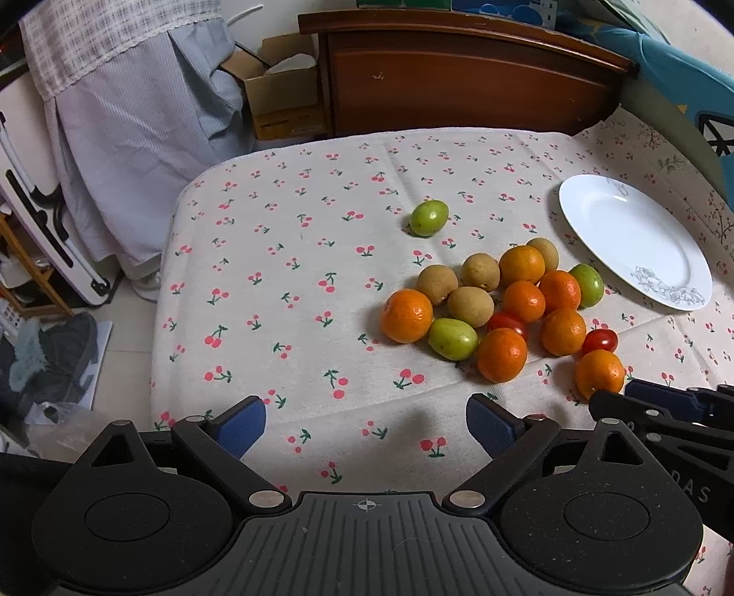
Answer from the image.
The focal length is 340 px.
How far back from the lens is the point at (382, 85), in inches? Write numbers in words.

Fifteen inches.

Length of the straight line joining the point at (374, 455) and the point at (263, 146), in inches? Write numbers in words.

Twenty-three inches.

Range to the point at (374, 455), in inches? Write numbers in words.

Seven inches.

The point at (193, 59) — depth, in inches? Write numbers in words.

Fourteen inches.

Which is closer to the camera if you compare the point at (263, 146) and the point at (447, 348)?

The point at (447, 348).

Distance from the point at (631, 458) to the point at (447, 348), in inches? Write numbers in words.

Five inches.

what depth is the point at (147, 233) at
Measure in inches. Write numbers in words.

Twenty inches.

